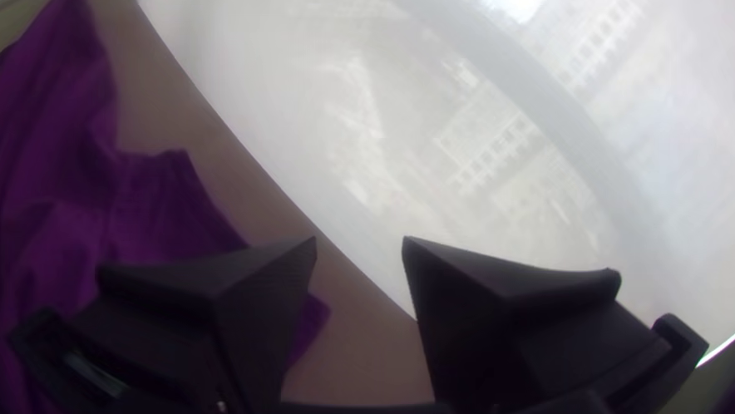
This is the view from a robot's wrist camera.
### Tell me how far into the scene the spot at [300, 209] sits, measured from the camera. Answer in centimeters.
22.8

### please estimate depth for the shirt at [153, 203]
Answer in centimeters.
16.3

### Please report the distance between the lens and the spot at [346, 331]. Answer in centimeters.
19.2

### The spot at [526, 156] or the spot at [145, 80]: which one is nearer the camera?
spot at [145, 80]

### Do you think the spot at [499, 190] or the spot at [359, 337] is closer to the camera?
spot at [359, 337]

### How far away from the viewer does the spot at [261, 138] sit? Answer in centimeters.
24.7

